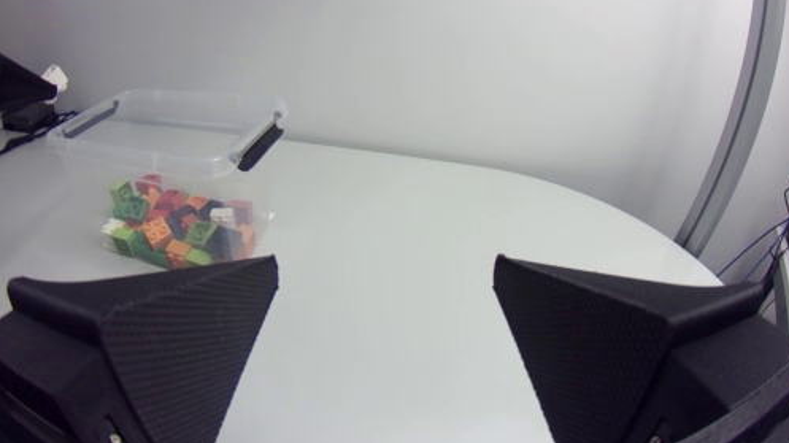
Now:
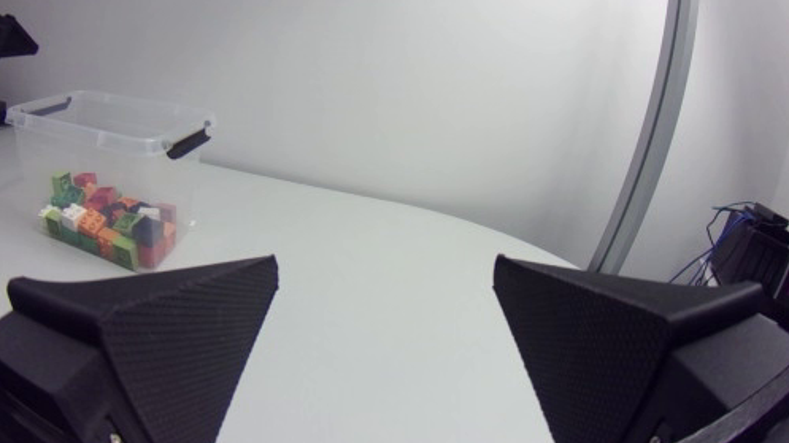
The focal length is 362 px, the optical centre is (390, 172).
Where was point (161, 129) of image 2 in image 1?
[225, 123]
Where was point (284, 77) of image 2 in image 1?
[354, 42]
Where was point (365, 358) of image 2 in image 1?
[469, 365]
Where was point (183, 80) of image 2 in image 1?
[242, 55]
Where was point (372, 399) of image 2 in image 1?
[476, 412]
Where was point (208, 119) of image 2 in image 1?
[278, 110]
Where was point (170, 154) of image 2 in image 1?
[241, 167]
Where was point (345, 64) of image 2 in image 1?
[420, 23]
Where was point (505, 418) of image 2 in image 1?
hidden
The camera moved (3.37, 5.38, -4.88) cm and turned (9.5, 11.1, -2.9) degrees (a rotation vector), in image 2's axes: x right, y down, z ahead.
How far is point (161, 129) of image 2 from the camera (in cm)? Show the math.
Same point in image 1: (225, 123)
Lens distortion: too large to triangulate
Estimated depth ~ 44.8 cm
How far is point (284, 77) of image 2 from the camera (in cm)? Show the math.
Same point in image 1: (354, 42)
Lens distortion: small
Corrected for the turn = (354, 42) rotated by (-9.5, -11.1, 2.9) degrees = (289, 100)
Shift in y = 100 - 77 = 23 px
Pixels from centre = 100 - 172 = -72 px
Depth = (focal length * move down - pixels from centre * move ahead) / shift = (362 * 5.38 - (-72) * (-4.88)) / 23 = (1947.56 - 351.36) / 23 = 1596.2 / 23 = 69.4 cm
